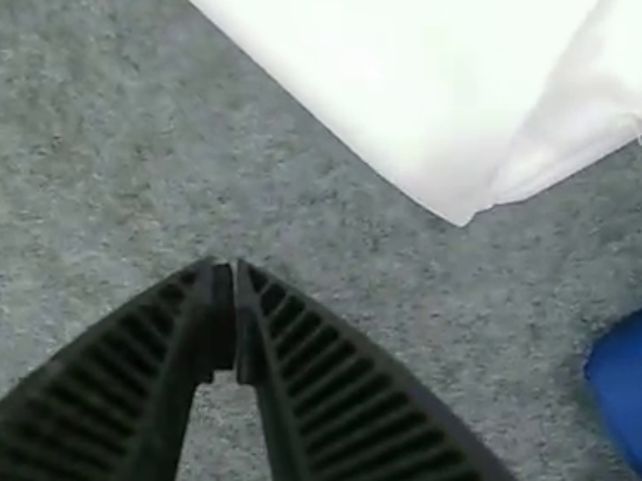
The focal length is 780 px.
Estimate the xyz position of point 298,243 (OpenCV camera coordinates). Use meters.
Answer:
(-0.006, 0.001, 0.207)

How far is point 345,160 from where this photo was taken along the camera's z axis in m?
0.192

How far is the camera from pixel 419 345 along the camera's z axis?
22.7cm

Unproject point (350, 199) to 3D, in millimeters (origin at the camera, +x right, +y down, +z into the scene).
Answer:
(7, -10, 199)

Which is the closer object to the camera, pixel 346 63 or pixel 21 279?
pixel 346 63

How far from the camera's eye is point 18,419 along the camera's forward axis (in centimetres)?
9.3

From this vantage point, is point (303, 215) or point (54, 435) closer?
point (54, 435)

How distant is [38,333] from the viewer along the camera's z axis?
23.1 cm

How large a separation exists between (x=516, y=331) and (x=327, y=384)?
13.2 cm

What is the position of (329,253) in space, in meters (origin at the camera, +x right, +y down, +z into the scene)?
(0.002, 0.003, 0.209)

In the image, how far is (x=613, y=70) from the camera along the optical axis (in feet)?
0.548

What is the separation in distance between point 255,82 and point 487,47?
5.3 centimetres

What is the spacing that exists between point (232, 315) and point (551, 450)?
0.527 feet

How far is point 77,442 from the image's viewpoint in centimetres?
9.1

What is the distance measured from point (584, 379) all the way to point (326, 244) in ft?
0.281

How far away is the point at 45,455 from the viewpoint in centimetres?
8.8

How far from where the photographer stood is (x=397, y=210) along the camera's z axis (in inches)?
7.88

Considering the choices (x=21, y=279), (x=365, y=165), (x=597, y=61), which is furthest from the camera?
(x=21, y=279)

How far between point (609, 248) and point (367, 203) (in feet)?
0.204

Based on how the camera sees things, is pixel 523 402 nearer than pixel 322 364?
No

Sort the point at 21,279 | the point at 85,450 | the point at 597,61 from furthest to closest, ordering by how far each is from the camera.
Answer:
the point at 21,279 > the point at 597,61 > the point at 85,450

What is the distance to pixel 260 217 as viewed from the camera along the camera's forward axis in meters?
0.203
